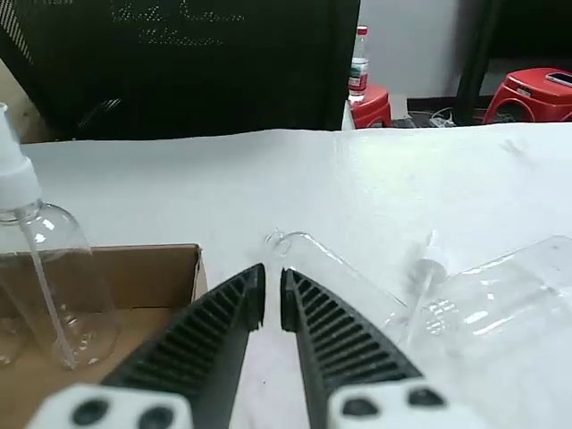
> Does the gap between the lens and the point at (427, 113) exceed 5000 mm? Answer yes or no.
no
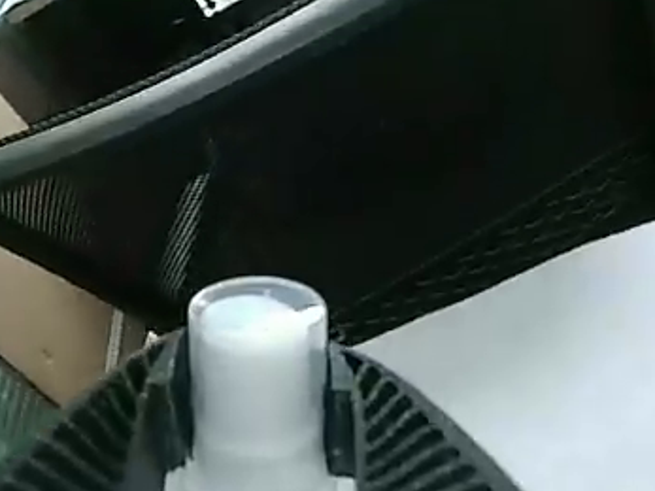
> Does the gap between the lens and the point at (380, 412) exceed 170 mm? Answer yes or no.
no
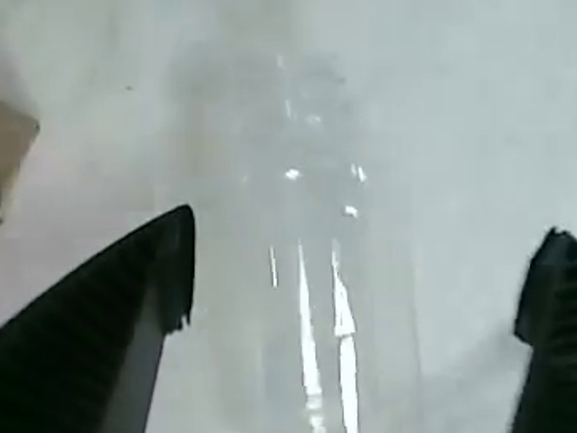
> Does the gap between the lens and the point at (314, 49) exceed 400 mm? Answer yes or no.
no
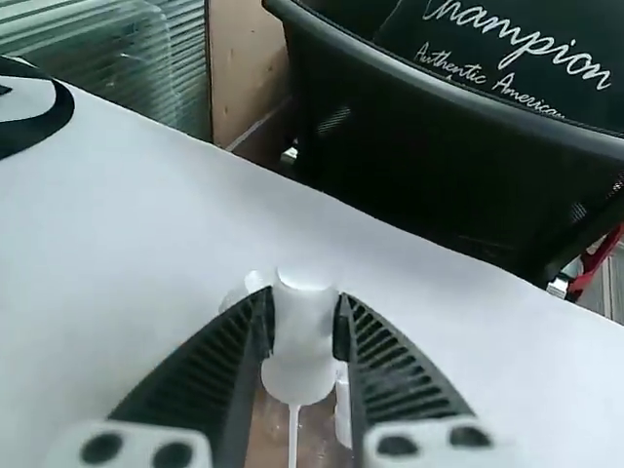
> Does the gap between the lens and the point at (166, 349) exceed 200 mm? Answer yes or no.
yes
